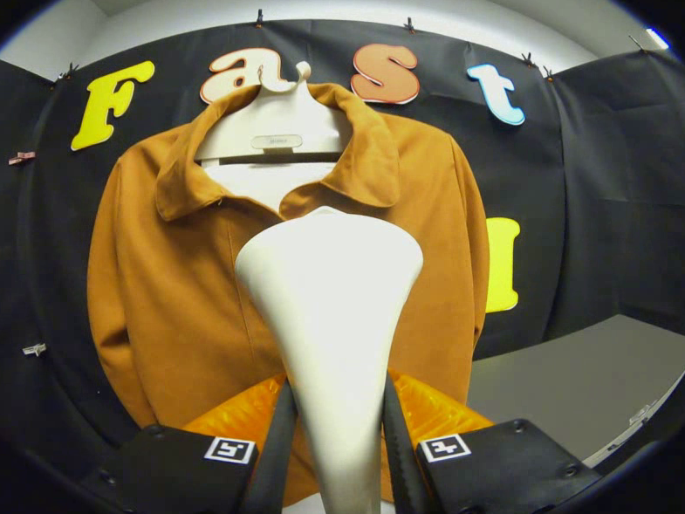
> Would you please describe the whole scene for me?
A brownish-orange collared jacket is on a white hanger in front of a black fabric backdrop decorated with colourful letters. In the foreground, a gripper with black and orange fingers and square printed markers is around a smooth white object that is wide at the top and narrower below. A plain grey surface is visible on the right.
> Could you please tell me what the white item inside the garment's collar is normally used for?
It is normally used for hanging up clothes so they keep their shape.
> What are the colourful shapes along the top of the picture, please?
They are large decorative letters spelling "Fast".
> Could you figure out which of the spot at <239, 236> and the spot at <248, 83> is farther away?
spot at <248, 83>
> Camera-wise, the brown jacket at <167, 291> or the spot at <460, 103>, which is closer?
brown jacket at <167, 291>
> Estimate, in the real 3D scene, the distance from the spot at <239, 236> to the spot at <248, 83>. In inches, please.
23.0
